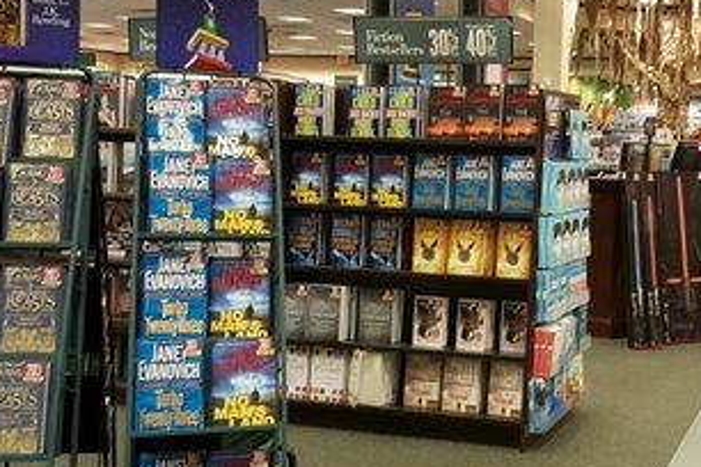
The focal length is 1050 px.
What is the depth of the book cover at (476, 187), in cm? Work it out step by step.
Edges: (473, 154), (473, 212)
Actual size ≈ 27.9 cm
Apparent size = 212 − 154 = 58 px
Distance from the camera = focal length × actual size / apparent size = 1050 × 27.9 / 58 = 505.1 cm
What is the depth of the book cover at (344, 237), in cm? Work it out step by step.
Edges: (345, 213), (345, 268)
Actual size ≈ 27.7 cm
Apparent size = 268 − 213 = 55 px
Distance from the camera = focal length × actual size / apparent size = 1050 × 27.7 / 55 = 528.8 cm
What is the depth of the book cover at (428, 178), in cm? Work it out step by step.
Edges: (430, 154), (430, 210)
Actual size ≈ 27.3 cm
Apparent size = 210 − 154 = 56 px
Distance from the camera = focal length × actual size / apparent size = 1050 × 27.3 / 56 = 511.9 cm
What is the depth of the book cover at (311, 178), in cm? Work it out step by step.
Edges: (308, 151), (308, 205)
Actual size ≈ 27.1 cm
Apparent size = 205 − 151 = 54 px
Distance from the camera = focal length × actual size / apparent size = 1050 × 27.1 / 54 = 526.9 cm
